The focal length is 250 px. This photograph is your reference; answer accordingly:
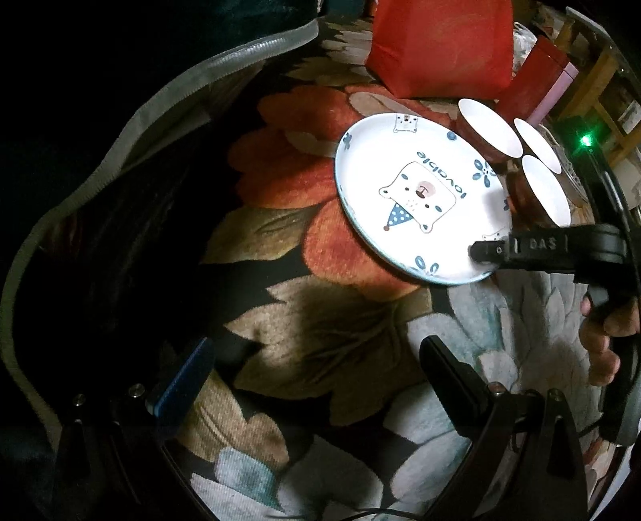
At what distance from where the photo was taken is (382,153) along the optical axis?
0.226 m

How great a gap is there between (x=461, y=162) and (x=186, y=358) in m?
0.295

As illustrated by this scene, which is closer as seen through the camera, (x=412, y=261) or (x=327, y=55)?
(x=412, y=261)

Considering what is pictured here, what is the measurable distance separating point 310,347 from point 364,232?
9.5cm

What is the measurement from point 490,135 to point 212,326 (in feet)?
1.350

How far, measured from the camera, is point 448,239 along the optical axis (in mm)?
207

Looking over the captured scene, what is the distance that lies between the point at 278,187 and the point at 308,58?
0.985ft

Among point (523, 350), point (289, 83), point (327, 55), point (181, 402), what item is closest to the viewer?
point (181, 402)

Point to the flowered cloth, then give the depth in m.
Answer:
[321,341], 0.181 m

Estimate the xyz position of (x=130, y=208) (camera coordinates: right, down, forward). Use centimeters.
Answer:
(-19.7, -6.1, 19.5)

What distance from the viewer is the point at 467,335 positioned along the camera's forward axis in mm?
190

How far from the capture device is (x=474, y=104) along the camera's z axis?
243 millimetres

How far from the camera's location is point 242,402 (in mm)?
160

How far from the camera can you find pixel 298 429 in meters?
0.157

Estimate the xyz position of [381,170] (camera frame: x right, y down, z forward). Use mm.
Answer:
(60, -94, 223)

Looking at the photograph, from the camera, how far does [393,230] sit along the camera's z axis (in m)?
0.205

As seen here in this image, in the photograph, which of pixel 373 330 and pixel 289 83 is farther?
pixel 289 83

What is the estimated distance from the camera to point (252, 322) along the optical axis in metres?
0.180
